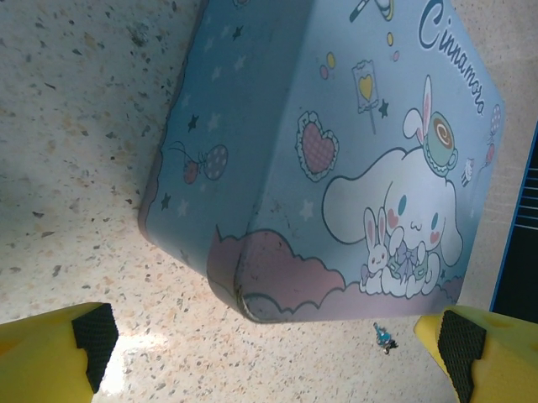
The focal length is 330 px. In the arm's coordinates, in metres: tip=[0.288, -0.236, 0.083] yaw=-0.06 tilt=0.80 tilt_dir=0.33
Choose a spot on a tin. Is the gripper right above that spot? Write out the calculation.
Tin: pixel (336, 151)
Going straight down, the gripper lands at: (273, 321)
Gap right in the image ≈ 0.021 m
Gap up in the image ≈ 0.047 m
Image right, in the arm's axes = (cos(yaw), sin(yaw)) = (cos(-0.06), sin(-0.06)) = (0.998, -0.060)
Image up, in the arm's axes = (-sin(yaw), cos(yaw)) = (0.060, 0.998)
Move = gap right × image right + gap up × image up = 0.021 × (0.998, -0.060) + 0.047 × (0.060, 0.998) = (0.024, 0.046) m
Goal = tip + move = (0.288, -0.236) + (0.024, 0.046) = (0.312, -0.190) m
Distance to move = √(0.024² + 0.046²) = 0.052 m
Lined up (within 0.02 m)? 0.052 ≥ 0.02, so no
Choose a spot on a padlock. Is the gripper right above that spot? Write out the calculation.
Padlock: pixel (385, 337)
Going straight down, the gripper lands at: (273, 321)
Gap right in the image ≈ 0.207 m
Gap up in the image ≈ -0.133 m
Image right, in the arm's axes = (cos(yaw), sin(yaw)) = (cos(-0.06), sin(-0.06)) = (0.998, -0.060)
Image up, in the arm's axes = (-sin(yaw), cos(yaw)) = (0.060, 0.998)
Move = gap right × image right + gap up × image up = 0.207 × (0.998, -0.060) + (-0.133) × (0.060, 0.998) = (0.199, -0.145) m
Goal = tip + move = (0.288, -0.236) + (0.199, -0.145) = (0.487, -0.381) m
Distance to move = √(0.199² + (-0.145)²) = 0.246 m
Lined up (within 0.02 m)? 0.246 ≥ 0.02, so no
